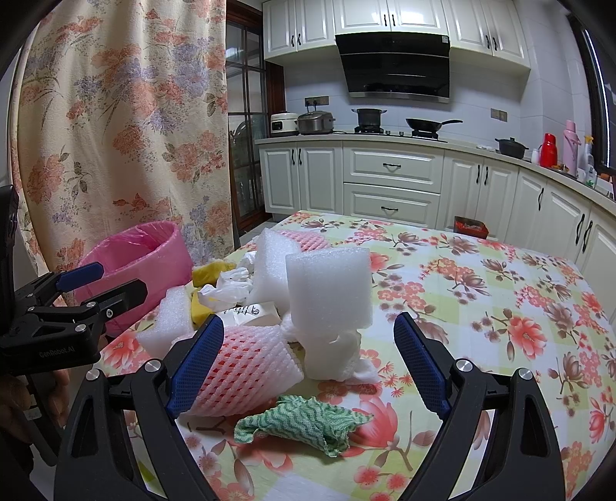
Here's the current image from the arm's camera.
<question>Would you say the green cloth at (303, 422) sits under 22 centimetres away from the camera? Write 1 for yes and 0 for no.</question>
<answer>1</answer>
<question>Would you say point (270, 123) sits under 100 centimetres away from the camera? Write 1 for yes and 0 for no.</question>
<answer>0</answer>
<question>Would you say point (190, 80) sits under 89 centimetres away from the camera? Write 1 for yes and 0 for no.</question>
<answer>1</answer>
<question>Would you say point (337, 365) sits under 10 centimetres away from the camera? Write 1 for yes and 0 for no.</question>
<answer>0</answer>
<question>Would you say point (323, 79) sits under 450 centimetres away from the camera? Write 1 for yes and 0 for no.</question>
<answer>1</answer>
